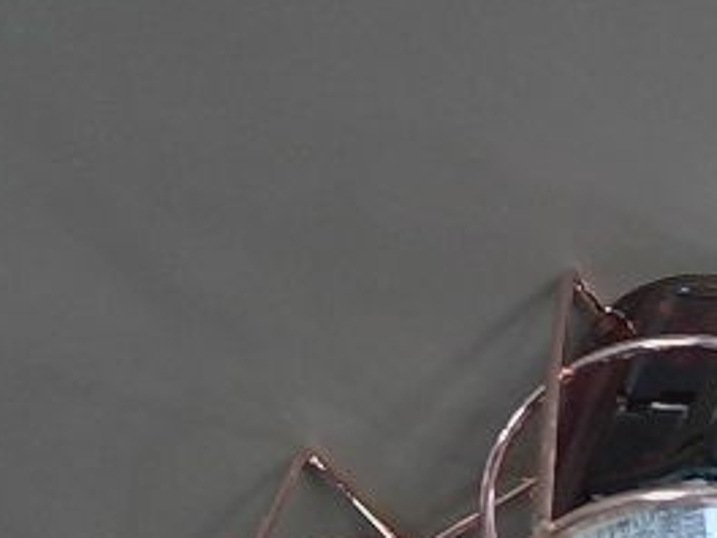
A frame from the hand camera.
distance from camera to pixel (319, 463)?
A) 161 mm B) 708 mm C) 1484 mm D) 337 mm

D

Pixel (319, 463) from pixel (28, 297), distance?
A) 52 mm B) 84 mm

B

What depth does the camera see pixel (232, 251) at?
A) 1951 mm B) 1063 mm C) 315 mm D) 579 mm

C

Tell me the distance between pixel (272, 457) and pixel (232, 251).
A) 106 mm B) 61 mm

B

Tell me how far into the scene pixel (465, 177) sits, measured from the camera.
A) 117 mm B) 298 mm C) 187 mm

B

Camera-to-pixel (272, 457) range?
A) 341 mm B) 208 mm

A

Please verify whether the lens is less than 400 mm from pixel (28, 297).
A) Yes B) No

A

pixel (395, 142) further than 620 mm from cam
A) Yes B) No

B

